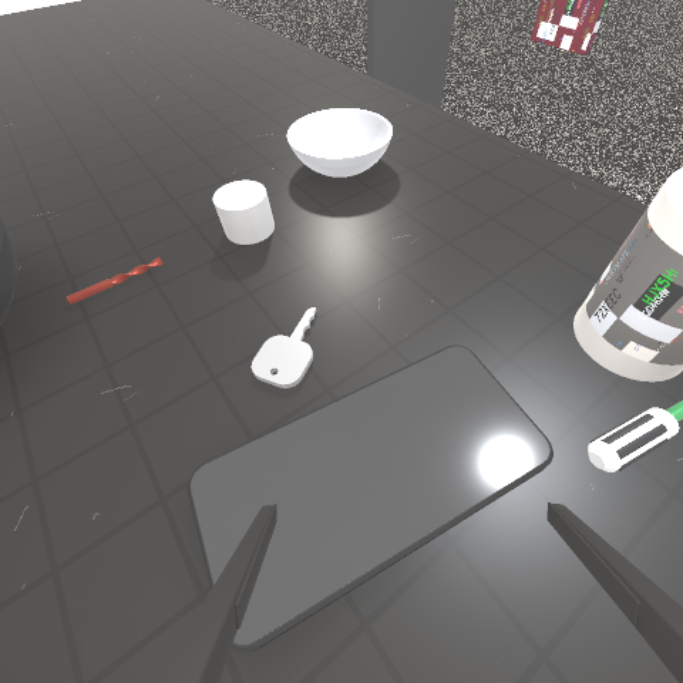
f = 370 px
In this image, is the spot at pixel [259, 268] less than 12 centimetres from the tips of the fingers?

no

Report the horizontal and vertical correction that brings the gripper in line with the screwdriver @ [655, 426]. Answer in a sentence.

You'd go 10.5 centimetres to the right and 1.5 centimetres up.

Sideways distance, fingertips to the bowl @ [340, 140]? Tell me briefly.

About 3.2 centimetres to the left, I think.

How far past the fingertips, in the pointing direction, is the key @ [285, 356]? Tell me briefly.

Something like 7.7 centimetres.

how much up/down does the arm need to go, in the gripper's frame, to face the cylinder @ [245, 212] straight on
Tell me briefly.

Around 11.9 centimetres up, I think.

How far am I from the phone @ [363, 484], measured at the fingertips? Tell me briefly.

3.2 centimetres, roughly.

The drill bit @ [110, 282] — how much sideways and how much up or down to line up? Reply in plain English.

Needs 16.9 centimetres to the left and 7.5 centimetres up to point at the drill bit @ [110, 282].

Determine the axial distance between the fingertips and the bowl @ [340, 140]. Tell me briefly.

Still 22.7 centimetres.

